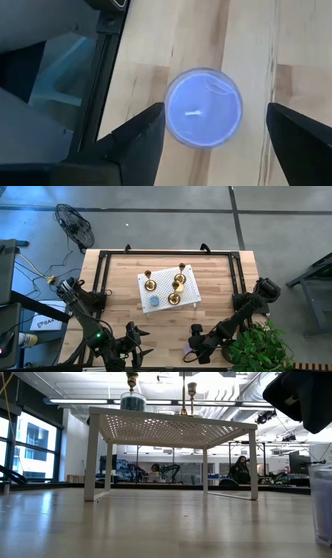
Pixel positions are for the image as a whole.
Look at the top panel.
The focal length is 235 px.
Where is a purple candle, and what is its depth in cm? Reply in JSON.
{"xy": [203, 107], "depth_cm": 15.6}
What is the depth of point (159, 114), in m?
0.09
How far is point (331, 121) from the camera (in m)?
0.17
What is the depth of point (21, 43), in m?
0.58
